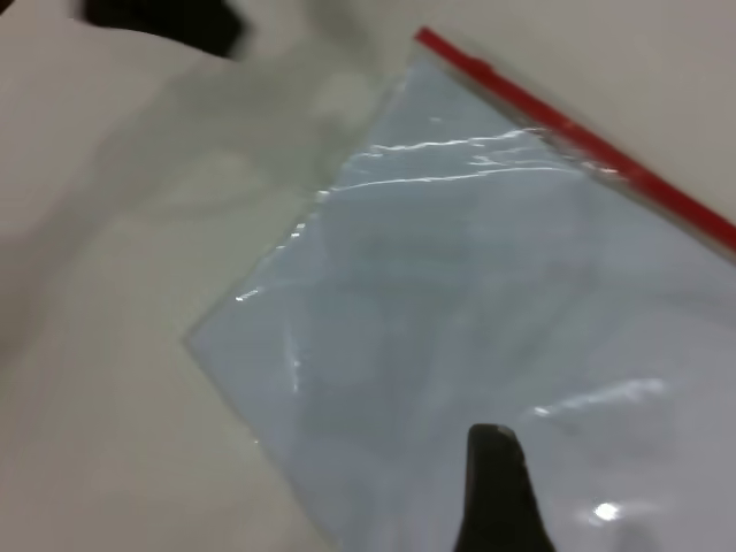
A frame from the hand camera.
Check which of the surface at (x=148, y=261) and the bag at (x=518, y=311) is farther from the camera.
the surface at (x=148, y=261)
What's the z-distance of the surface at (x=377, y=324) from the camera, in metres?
0.362 metres
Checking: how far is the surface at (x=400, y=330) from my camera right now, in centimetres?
35.6 centimetres
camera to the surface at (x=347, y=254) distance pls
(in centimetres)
38.6 centimetres
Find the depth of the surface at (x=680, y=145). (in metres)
0.327 metres
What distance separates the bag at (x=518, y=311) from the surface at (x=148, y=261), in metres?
0.239 metres
